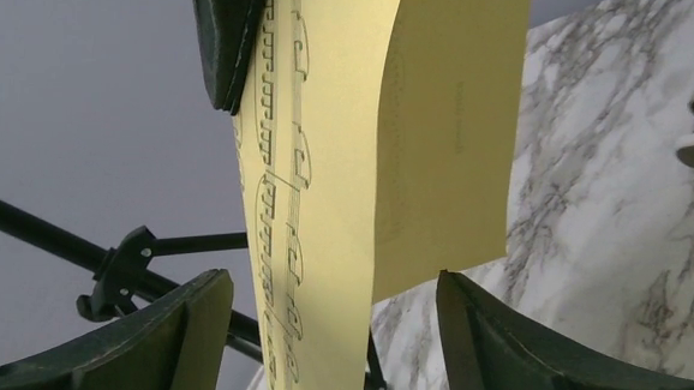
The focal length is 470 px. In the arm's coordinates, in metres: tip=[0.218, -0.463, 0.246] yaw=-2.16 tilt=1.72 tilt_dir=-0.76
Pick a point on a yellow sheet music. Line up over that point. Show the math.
Yellow sheet music: at (376, 120)
Where the gripper would land: (333, 282)
Gap right in the picture ≈ 0.057 m
Gap up in the picture ≈ -0.022 m (as if seen from straight overhead; perspective puts the point's pixel above the landing spot)
Picture right, in the arm's axes = (cos(yaw), sin(yaw)) = (cos(-2.16), sin(-2.16)) = (-0.556, -0.831)
Picture up, in the arm's axes = (-sin(yaw), cos(yaw)) = (0.831, -0.556)
Move = gap right · picture right + gap up · picture up = 0.057 · (-0.556, -0.831) + (-0.022) · (0.831, -0.556) = (-0.050, -0.035) m
Target = tip + move = (0.218, -0.463) + (-0.050, -0.035) = (0.168, -0.498) m
Length of the move = √((-0.050)² + (-0.035)²) = 0.061 m
Lined up to begin with (within 0.02 m)? 0.061 ≥ 0.02, so no
